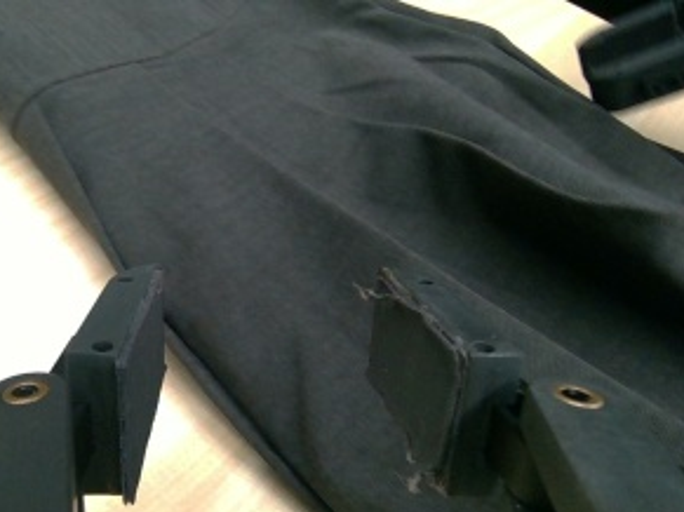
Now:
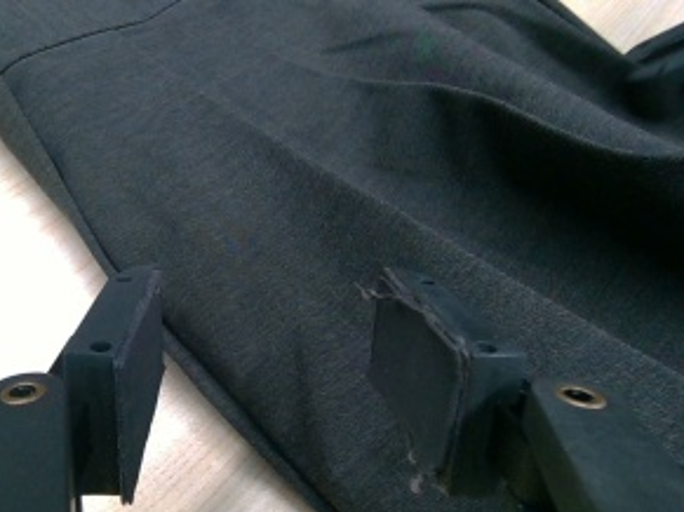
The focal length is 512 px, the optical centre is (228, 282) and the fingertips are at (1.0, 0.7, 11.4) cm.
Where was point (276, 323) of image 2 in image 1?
[277, 334]
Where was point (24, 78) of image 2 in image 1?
[55, 103]
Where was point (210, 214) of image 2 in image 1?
[221, 234]
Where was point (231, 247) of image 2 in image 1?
[239, 264]
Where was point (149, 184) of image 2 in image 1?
[166, 204]
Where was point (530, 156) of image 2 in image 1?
[504, 202]
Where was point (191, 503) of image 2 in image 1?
[188, 501]
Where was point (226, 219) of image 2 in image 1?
[235, 239]
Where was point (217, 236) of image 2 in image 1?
[227, 253]
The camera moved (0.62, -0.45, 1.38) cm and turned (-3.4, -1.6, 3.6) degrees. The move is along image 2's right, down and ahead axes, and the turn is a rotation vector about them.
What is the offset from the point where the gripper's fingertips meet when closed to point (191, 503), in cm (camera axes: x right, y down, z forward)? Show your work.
Same point in image 1: (188, 501)
Lens distortion: small
Without the rotation = (188, 501) rotated by (3.4, 1.6, -3.6) degrees = (216, 467)
Shift in y = 467 − 503 = -36 px
Pixels from centre = 467 − 282 = 185 px
Depth = (focal length × move down − pixels from centre × move ahead) / shift = (512 × (-0.45) − 185 × 1.38) / (-36) = (-230.4 − 255.3) / (-36) = -485.7 / (-36) = 13.5 cm
Right of the camera = (x − centre x) × depth / focal length = (191 − 228) × 13.5 / 512 = -1.0 cm
Down from the camera = (y − centre y) × depth / focal length = (503 − 282) × 13.5 / 512 = 5.8 cm
From the fingertips = (right, down, depth) − fingertips = (-1.0, 5.8, 13.5) − (1.0, 0.7, 11.4) = (-2.0, 5.1, 2.1) cm
Between the fingers? no
